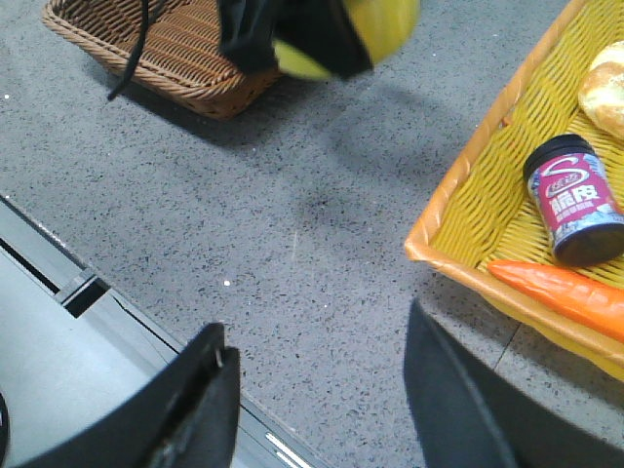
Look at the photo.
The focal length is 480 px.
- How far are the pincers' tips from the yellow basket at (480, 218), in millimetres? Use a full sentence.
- The gap between the jaw tips and the yellow basket at (480, 218) is about 235 millimetres.
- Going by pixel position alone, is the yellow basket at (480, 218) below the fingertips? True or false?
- False.
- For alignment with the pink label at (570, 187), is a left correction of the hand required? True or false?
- false
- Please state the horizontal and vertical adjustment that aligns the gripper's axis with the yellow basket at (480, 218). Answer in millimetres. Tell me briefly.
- Shift 109 millimetres to the right and 39 millimetres down.
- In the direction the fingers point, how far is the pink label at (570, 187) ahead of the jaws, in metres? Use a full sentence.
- Moving straight along its axis, the tool tip reaches the level of the pink label at (570, 187) after 0.202 metres.
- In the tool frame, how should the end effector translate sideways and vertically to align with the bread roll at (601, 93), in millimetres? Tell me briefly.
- Move 222 millimetres to the right and 33 millimetres up.
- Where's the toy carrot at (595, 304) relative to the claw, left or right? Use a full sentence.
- The side of the gripper that the toy carrot at (595, 304) is on is the right.
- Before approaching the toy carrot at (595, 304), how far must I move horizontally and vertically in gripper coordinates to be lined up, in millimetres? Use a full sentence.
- It's 160 millimetres to the right and 70 millimetres down in the gripper's frame.
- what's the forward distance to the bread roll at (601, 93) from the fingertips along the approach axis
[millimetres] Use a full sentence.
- Along the tool axis, the bread roll at (601, 93) sits beyond the tool tip by 292 millimetres.
